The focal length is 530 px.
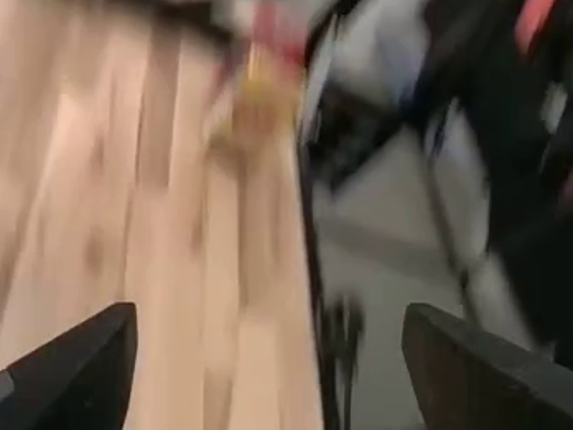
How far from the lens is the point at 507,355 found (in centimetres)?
8.5

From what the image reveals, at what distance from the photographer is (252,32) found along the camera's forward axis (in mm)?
631

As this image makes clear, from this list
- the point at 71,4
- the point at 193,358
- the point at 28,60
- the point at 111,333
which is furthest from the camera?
the point at 71,4

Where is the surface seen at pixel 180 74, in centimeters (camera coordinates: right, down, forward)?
(-14.1, -18.4, 70.0)

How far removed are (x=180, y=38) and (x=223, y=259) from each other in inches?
13.73

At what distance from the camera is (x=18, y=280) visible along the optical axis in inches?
16.86

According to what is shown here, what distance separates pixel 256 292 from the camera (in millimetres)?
575

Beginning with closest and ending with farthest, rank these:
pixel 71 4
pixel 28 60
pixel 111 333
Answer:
pixel 111 333 < pixel 28 60 < pixel 71 4

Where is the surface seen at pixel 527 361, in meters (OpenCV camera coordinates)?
(0.036, 0.022, 0.083)

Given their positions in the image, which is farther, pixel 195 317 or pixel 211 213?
pixel 211 213

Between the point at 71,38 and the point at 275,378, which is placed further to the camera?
the point at 71,38

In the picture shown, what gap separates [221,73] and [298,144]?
0.146 metres

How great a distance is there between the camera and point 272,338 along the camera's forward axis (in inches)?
21.81

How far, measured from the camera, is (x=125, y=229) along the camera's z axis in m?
0.519

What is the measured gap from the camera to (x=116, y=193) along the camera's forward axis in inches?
21.11

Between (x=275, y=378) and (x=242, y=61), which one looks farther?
(x=242, y=61)

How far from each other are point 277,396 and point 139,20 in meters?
0.519

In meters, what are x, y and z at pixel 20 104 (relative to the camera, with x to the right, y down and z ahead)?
(-0.274, -0.114, 0.526)

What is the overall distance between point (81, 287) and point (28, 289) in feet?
0.150

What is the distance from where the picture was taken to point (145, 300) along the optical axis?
489 millimetres

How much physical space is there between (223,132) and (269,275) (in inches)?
7.32

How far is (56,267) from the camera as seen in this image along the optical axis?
17.92 inches

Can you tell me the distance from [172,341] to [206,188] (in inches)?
7.84
